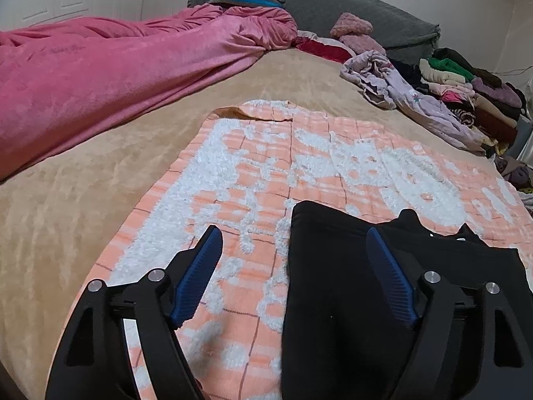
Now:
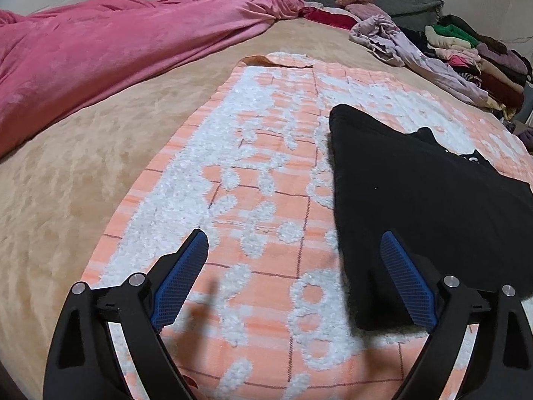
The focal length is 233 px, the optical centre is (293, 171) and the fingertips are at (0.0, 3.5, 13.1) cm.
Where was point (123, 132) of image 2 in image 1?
[79, 204]
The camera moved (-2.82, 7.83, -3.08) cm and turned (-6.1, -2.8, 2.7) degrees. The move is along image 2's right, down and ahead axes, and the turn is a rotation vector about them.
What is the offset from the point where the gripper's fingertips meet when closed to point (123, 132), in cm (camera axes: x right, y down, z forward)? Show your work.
In image 1: (79, 204)
Lens distortion: too large to triangulate
Depth by eye ≈ 22.6 cm
Right of the camera ≈ -20.8 cm
Down from the camera ≈ -4.8 cm
Offset = (right, down, depth) − fingertips = (-20.8, -4.8, 22.6) − (0.0, 3.5, 13.1) = (-20.8, -8.3, 9.5) cm
Would the fingertips close on that exact spot? no
